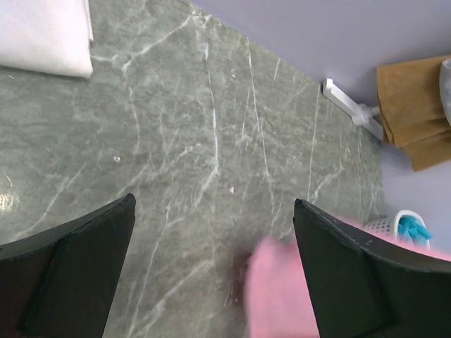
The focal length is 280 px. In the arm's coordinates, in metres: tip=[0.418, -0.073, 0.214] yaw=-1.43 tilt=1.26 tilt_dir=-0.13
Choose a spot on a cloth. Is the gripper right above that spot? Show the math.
Cloth: at (46, 33)
Where the gripper would land: (100, 224)
Error right in the picture ≈ -0.086 m
Error up in the picture ≈ 0.175 m
Picture right, in the arm's axes = (cos(yaw), sin(yaw)) = (cos(-1.43), sin(-1.43)) = (0.140, -0.990)
Picture up, in the arm's axes = (-sin(yaw), cos(yaw)) = (0.990, 0.140)
Move = error right × picture right + error up × picture up = -0.086 × (0.140, -0.990) + 0.175 × (0.990, 0.140) = (0.161, 0.110) m
Goal = tip + move = (0.418, -0.073) + (0.161, 0.110) = (0.579, 0.037) m
Length of the move = √(0.161² + 0.110²) = 0.195 m
Lined up (within 0.02 m)? 0.195 ≥ 0.02, so no
